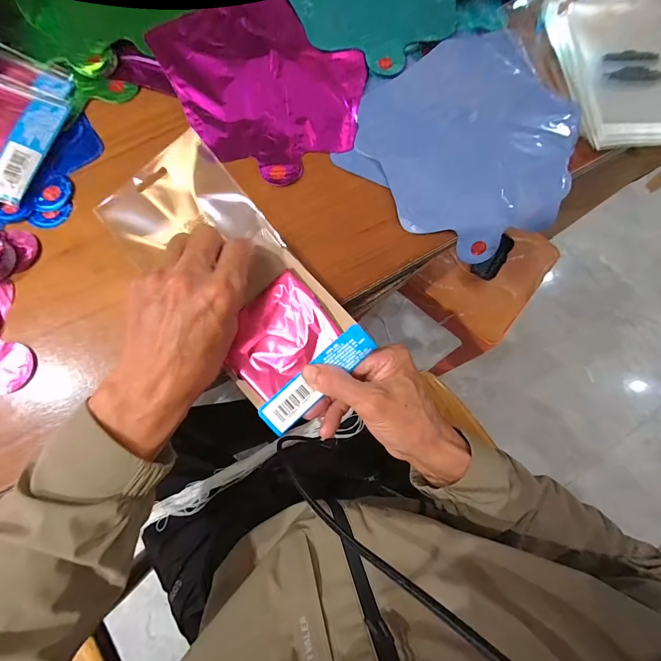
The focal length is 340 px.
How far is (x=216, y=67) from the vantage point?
1.182ft

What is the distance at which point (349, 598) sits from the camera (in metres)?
0.242

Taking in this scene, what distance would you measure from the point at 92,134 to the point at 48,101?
0.046 m

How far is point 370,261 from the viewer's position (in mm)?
337

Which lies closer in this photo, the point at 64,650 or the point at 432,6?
the point at 64,650

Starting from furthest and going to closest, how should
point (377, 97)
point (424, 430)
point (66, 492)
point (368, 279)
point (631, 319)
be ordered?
1. point (631, 319)
2. point (377, 97)
3. point (368, 279)
4. point (424, 430)
5. point (66, 492)

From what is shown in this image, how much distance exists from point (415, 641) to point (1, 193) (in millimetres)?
486

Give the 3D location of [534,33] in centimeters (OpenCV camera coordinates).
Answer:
(23.9, -34.8, 40.4)

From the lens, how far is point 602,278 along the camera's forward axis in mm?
1225

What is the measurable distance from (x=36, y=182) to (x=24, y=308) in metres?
0.123

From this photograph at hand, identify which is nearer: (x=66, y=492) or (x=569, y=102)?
(x=66, y=492)

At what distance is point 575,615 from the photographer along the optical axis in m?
0.209

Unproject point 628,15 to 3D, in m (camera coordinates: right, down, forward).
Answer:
(0.357, -0.377, 0.413)

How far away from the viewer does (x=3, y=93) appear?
13.02 inches

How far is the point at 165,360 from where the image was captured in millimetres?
232

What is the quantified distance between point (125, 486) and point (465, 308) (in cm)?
64.1

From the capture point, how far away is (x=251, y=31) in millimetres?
366

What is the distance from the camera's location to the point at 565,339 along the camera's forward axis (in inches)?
47.89

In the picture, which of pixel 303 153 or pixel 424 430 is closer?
pixel 424 430

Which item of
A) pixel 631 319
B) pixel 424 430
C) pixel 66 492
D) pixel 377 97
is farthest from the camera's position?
pixel 631 319

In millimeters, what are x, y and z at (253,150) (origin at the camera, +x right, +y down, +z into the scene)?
(-78, -183, 351)

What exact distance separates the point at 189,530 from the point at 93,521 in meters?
0.333

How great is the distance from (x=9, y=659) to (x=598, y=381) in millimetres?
1497
